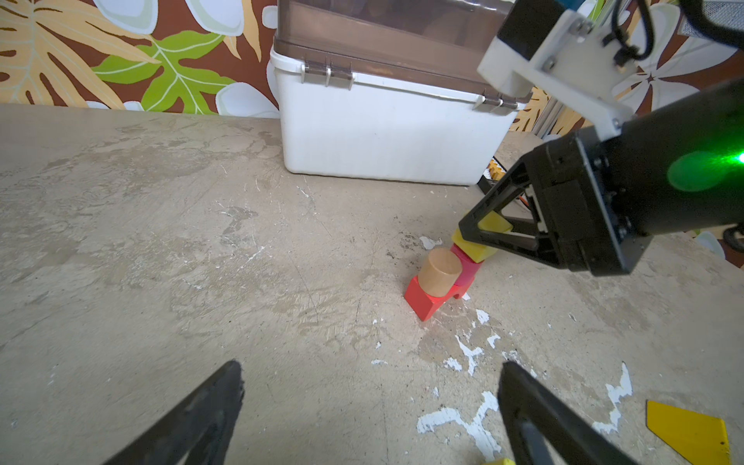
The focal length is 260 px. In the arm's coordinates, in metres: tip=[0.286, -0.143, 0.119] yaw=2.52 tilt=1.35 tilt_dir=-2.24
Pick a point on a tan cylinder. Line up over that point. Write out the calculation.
Tan cylinder: pixel (440, 272)
Where the gripper would land: (333, 458)
Gap right in the picture ≈ 0.070 m
Gap up in the picture ≈ 0.100 m
Picture right, in the arm's axes = (cos(yaw), sin(yaw)) = (cos(2.52), sin(2.52)) = (-0.813, 0.582)
Picture up, in the arm's axes = (-sin(yaw), cos(yaw)) = (-0.582, -0.813)
Move = gap right × picture right + gap up × picture up = 0.070 × (-0.813, 0.582) + 0.100 × (-0.582, -0.813) = (-0.115, -0.041) m
New position = tip + move = (0.286, -0.143) + (-0.115, -0.041) = (0.171, -0.184) m
Distance to move = √((-0.115)² + (-0.041)²) = 0.122 m
Lined up to begin with (within 0.02 m)? 0.122 ≥ 0.02, so no
